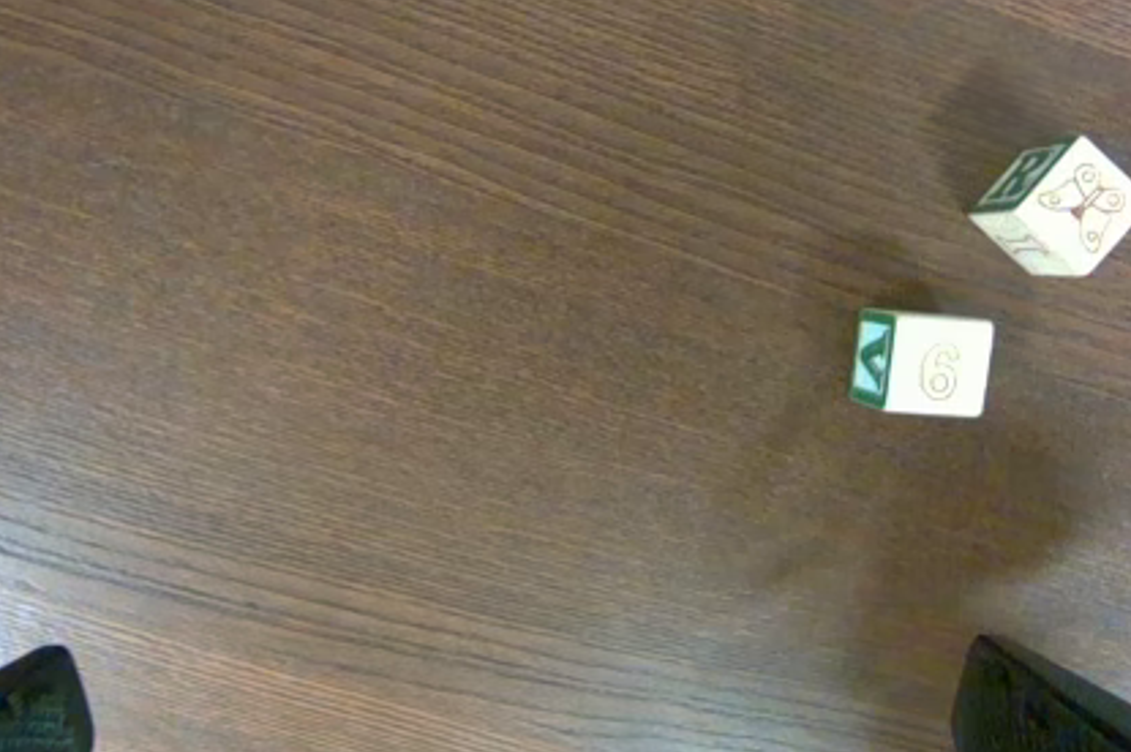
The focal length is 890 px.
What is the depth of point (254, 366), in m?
0.294
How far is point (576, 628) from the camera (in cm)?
30.7
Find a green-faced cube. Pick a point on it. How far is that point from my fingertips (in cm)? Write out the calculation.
Where the fingertips would meet: at (519, 693), depth ~ 9.5 cm
Green-faced cube: at (1061, 208), depth ~ 26.1 cm
Forward = object depth - fingertip depth = 26.1 - 9.5 = 16.6 cm
Right of the fingertips ~ 15.9 cm
Down from the fingertips ~ -8.5 cm
Straight-line distance = sqrt(forward**2 + right**2 + down**2) = sqrt(16.6**2 + 15.9**2 + (-8.5)**2) = 24.5 cm
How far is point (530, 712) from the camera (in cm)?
31.1
